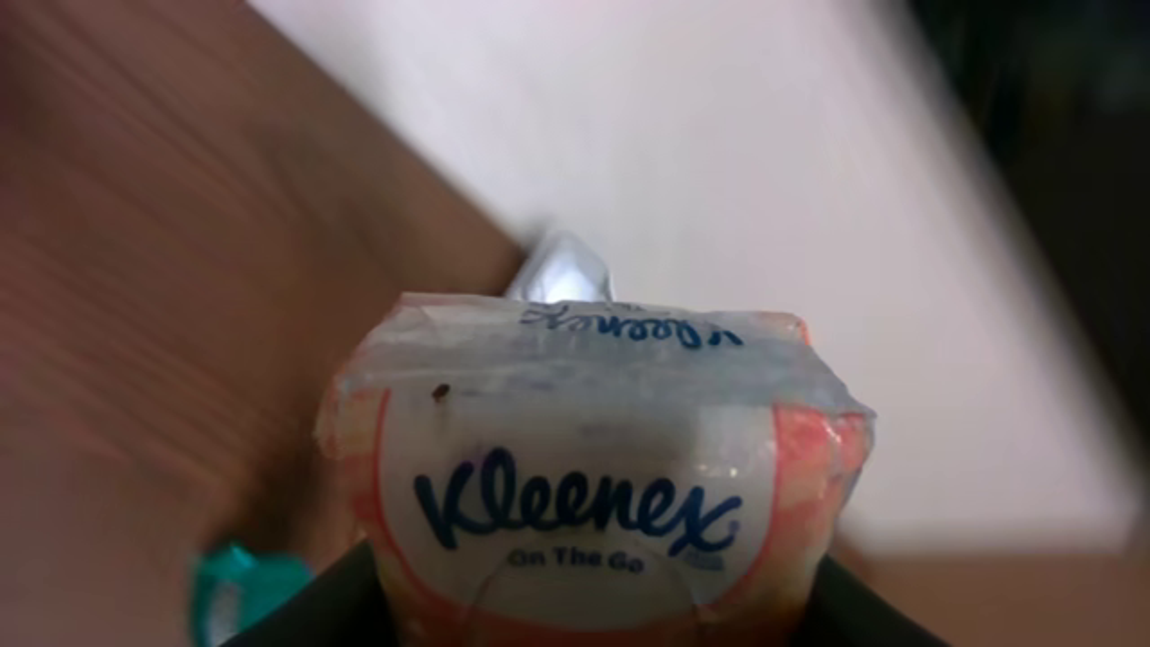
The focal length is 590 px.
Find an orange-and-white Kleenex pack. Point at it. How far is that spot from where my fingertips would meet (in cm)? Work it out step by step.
Where the fingertips would meet: at (574, 531), depth ~ 9.5 cm
Orange-and-white Kleenex pack: at (601, 452), depth ~ 5.7 cm
Ahead = object depth - fingertip depth = 5.7 - 9.5 = -3.8 cm
Right of the fingertips ~ 0.3 cm
Down from the fingertips ~ -2.1 cm
Total distance = sqrt(ahead**2 + right**2 + down**2) = sqrt((-3.8)**2 + 0.3**2 + (-2.1)**2) = 4.4 cm
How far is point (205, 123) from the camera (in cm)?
44.3
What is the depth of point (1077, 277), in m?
0.492
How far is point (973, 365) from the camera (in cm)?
59.8
